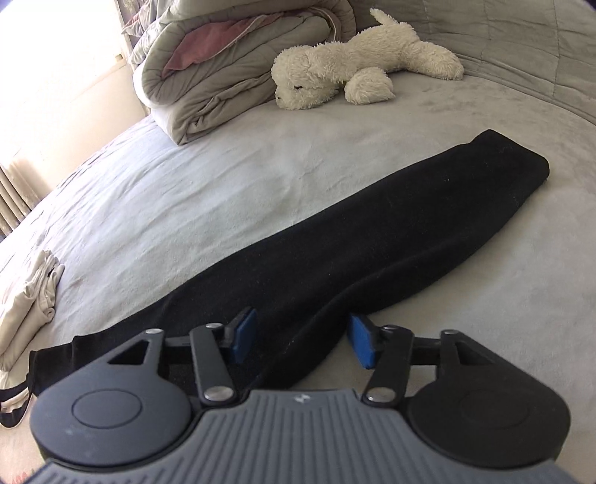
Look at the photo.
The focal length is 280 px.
Query: What's the camera depth reading for pixel column 348, row 30? Use millimetres. No need to be exact. Reply in plain English.
Result: It's roughly 536 mm from the lens.
Query: Tell me the distance from the viewpoint to pixel column 193, row 192. Use millimetres. No need to be exact. Reply in plain English.
Result: The depth is 321 mm.
Query: Pixel column 439, row 196 or pixel column 478, row 284: which one is nearer the camera? Reply in plain English.
Result: Pixel column 478, row 284 is the nearer one.
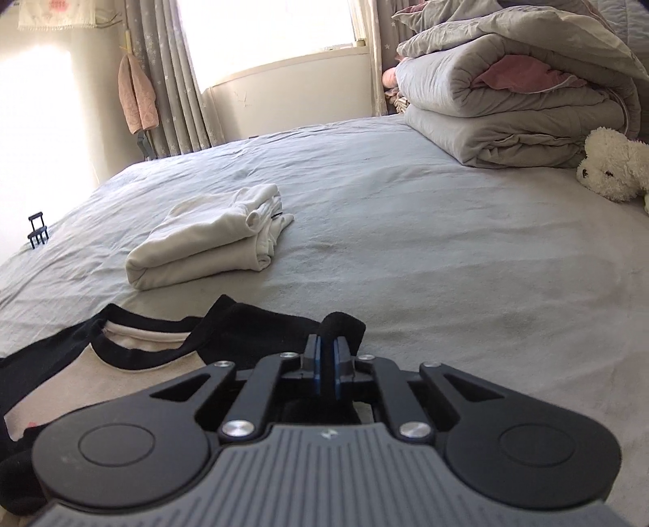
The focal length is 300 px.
Query: What's the camera depth reading for pixel column 493, row 109? Use millimetres. No need to be exact. Reply in plain English.
Result: It's roughly 414 mm from the lens.
Query: Tell me the distance from the viewpoint to pixel column 145, row 260. Use millimetres. No need to be exact. Reply in plain English.
Result: The depth is 289 mm.
Query: Pixel column 111, row 318 or pixel column 347, row 380: which one is nearer the camera? Reply in plain English.
Result: Pixel column 347, row 380 is the nearer one.
